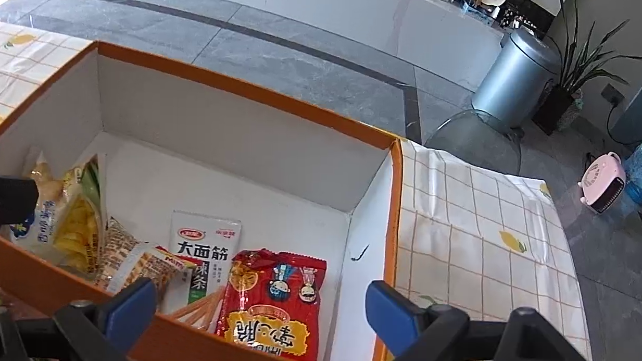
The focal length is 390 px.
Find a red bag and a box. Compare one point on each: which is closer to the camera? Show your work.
Red bag: pixel (269, 310), depth ≈ 29.1 cm
Box: pixel (310, 178), depth ≈ 37.8 cm
Depths: 29.1 < 37.8
Closer: red bag
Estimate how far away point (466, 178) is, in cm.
49.3
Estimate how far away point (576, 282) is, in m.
0.414
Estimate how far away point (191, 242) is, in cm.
33.1
